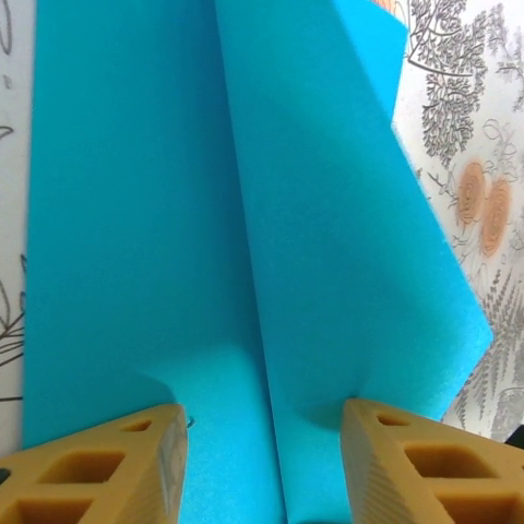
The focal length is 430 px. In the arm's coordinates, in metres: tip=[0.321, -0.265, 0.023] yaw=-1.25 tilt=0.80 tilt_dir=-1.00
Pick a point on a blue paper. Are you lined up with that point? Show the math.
Blue paper: at (147, 286)
Spot straight below the gripper: (234, 405)
Offset right in the image ≈ -0.017 m
Offset up in the image ≈ 0.033 m
Image right, in the arm's axes = (cos(yaw), sin(yaw)) = (cos(-1.25), sin(-1.25)) = (0.315, -0.949)
Image up, in the arm's axes = (-sin(yaw), cos(yaw)) = (0.949, 0.315)
Move = offset right × image right + offset up × image up = -0.017 × (0.315, -0.949) + 0.033 × (0.949, 0.315) = (0.026, 0.027) m
Target = tip + move = (0.321, -0.265) + (0.026, 0.027) = (0.347, -0.238) m
Length of the move = √(0.026² + 0.027²) = 0.037 m
Lined up (within 0.02 m)? 0.037 ≥ 0.02, so no
